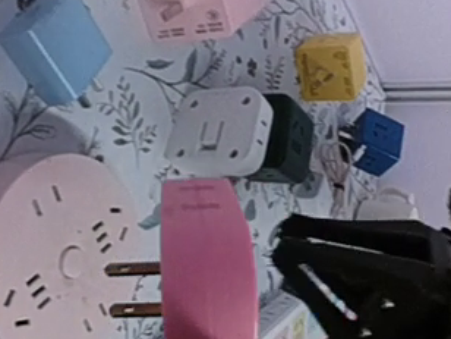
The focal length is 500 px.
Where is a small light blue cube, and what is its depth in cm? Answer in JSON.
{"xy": [56, 43], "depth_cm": 21.3}
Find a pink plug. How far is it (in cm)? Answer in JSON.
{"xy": [208, 307], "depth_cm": 8.2}
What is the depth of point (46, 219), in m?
0.207
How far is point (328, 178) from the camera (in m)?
0.600
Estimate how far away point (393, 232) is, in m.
0.255
